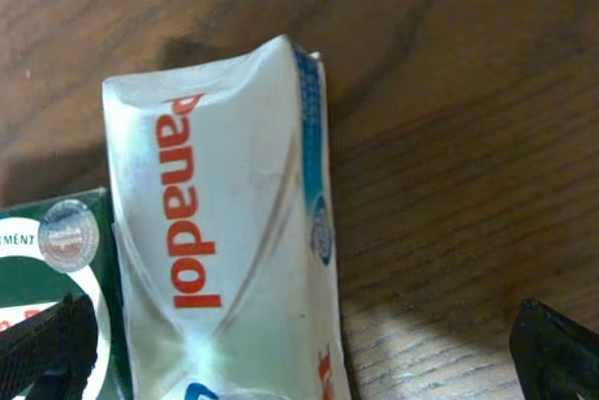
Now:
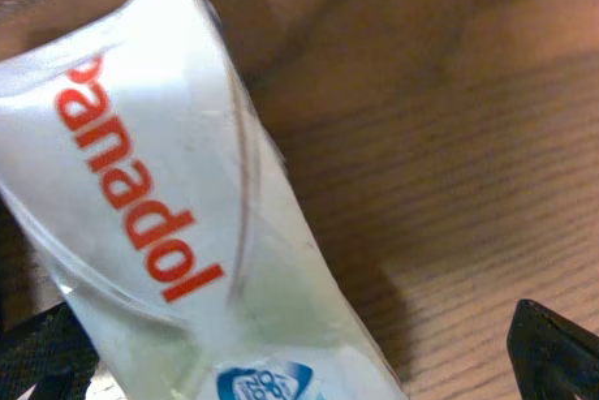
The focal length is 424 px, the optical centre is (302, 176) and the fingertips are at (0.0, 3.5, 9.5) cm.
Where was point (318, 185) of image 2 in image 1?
[444, 183]
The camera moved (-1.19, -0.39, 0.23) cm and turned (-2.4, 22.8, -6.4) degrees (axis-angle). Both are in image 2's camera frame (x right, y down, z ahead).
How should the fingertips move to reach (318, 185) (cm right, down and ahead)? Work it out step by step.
Match in image 1: (444, 183)
Lens distortion: small
Without the rotation = (444, 183) rotated by (2.4, -22.8, 6.4) degrees = (270, 171)
Disparity in x = 270 - 318 = -48 px
Pixels from centre = 270 - 302 = -32 px
Depth = (focal length * move right - pixels from centre * move ahead) / disparity = (424 * (-1.19) - (-32) * 0.23) / (-48) = (-504.56 - (-7.36)) / (-48) = -497.2 / (-48) = 10.4 cm
Right of the camera = (x - centre x) * depth / focal length = (318 - 302) * 10.4 / 424 = 0.4 cm
Down from the camera = (y - centre y) * depth / focal length = (185 - 176) * 10.4 / 424 = 0.2 cm
Offset = (right, down, depth) - fingertips = (0.4, 0.2, 10.4) - (0.0, 3.5, 9.5) = (0.4, -3.3, 0.9) cm
Between the fingers? no
